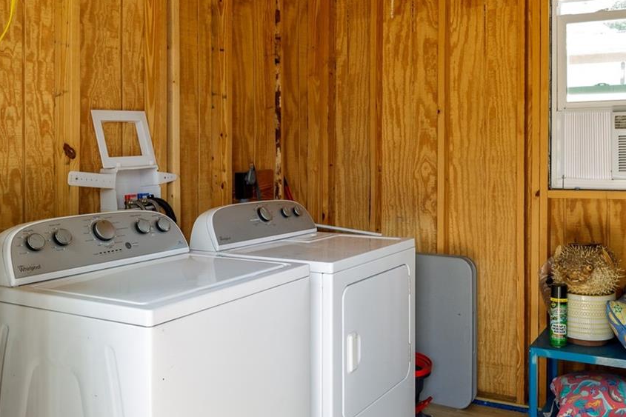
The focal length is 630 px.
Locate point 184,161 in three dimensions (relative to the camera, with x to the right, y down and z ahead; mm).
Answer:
(-547, -212, 2791)

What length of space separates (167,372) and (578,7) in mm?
2494

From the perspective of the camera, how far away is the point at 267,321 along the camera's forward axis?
76.1 inches

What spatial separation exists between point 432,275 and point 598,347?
917mm

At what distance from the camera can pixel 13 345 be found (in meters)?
1.83

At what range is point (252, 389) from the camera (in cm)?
188

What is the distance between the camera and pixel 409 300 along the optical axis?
2796mm

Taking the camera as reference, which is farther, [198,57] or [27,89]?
[198,57]

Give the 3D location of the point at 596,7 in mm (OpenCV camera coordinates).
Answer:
(1373, -968, 2846)

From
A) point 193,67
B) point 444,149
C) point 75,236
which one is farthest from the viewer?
point 444,149

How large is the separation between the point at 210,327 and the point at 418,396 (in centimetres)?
186

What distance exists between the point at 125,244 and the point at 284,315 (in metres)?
0.59

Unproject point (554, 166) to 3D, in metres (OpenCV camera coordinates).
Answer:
(1.18, -0.21, 2.97)

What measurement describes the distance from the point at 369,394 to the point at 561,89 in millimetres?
1680

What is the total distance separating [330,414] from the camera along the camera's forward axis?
229 cm

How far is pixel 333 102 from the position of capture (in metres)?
3.62

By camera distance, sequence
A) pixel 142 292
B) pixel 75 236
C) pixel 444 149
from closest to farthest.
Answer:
1. pixel 142 292
2. pixel 75 236
3. pixel 444 149

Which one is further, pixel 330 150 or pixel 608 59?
pixel 330 150

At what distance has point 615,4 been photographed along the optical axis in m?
2.80

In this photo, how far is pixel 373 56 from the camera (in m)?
3.45

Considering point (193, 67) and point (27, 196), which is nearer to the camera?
point (27, 196)

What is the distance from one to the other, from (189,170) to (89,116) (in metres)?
0.54

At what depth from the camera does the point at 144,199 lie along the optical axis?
248 cm
